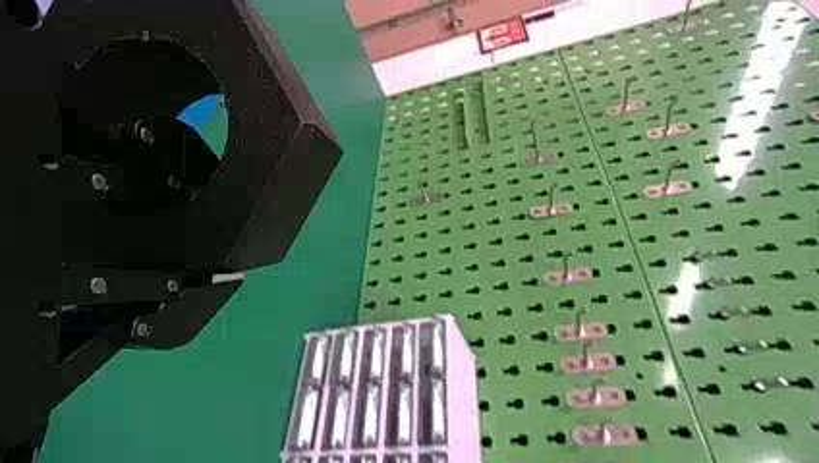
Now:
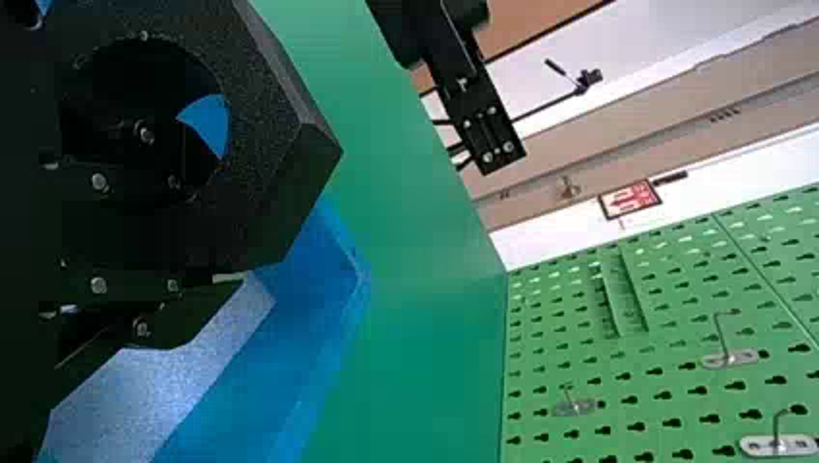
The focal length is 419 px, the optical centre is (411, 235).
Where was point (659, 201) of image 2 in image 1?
[527, 38]
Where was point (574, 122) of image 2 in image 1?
out of view
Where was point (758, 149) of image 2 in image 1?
out of view
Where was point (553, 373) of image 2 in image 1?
[414, 176]
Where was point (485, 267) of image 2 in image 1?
[363, 88]
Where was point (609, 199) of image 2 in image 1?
[486, 34]
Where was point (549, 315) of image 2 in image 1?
[417, 132]
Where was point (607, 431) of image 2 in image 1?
[447, 212]
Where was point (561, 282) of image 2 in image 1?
[430, 105]
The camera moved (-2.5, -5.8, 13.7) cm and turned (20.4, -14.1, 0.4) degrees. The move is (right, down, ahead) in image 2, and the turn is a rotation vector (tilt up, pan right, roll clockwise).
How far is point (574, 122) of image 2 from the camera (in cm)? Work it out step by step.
Same point in image 1: out of view, so can't triangulate
Estimated depth ≈ 216.4 cm
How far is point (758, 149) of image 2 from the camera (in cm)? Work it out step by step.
Same point in image 1: out of view, so can't triangulate
Estimated depth ≈ 127.9 cm
